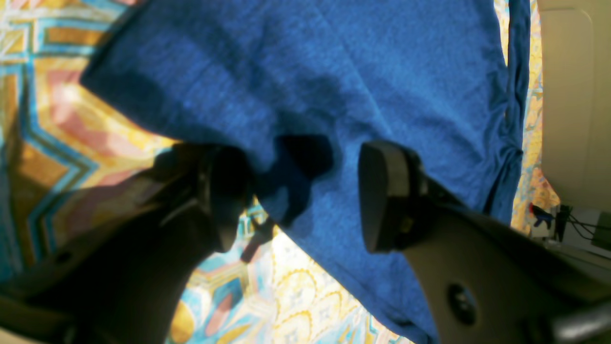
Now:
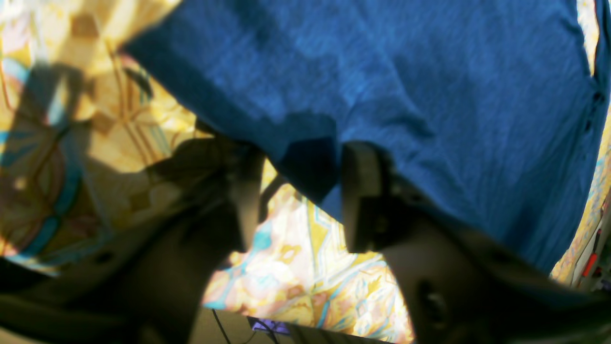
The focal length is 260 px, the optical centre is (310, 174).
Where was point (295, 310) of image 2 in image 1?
out of view
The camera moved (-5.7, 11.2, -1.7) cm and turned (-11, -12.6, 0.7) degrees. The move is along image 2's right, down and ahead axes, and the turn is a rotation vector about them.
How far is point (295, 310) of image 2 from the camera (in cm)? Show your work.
Match in image 1: out of view, so can't triangulate
Depth ≈ 16.5 cm
